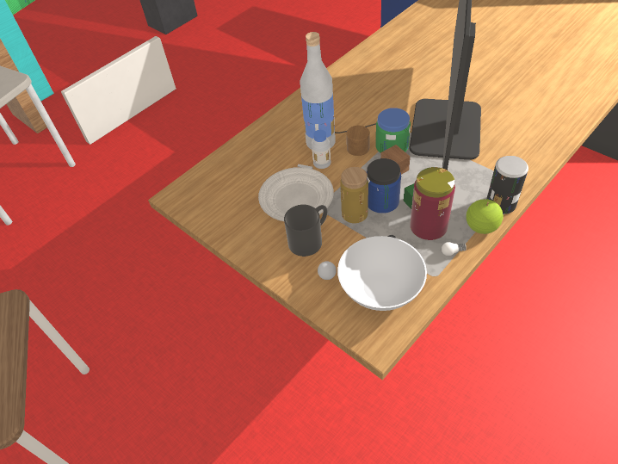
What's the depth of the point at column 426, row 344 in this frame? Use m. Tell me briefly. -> It's 1.79 m away.
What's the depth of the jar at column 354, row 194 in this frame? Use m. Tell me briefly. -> It's 1.17 m away.
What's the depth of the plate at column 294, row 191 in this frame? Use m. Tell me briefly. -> It's 1.32 m away.
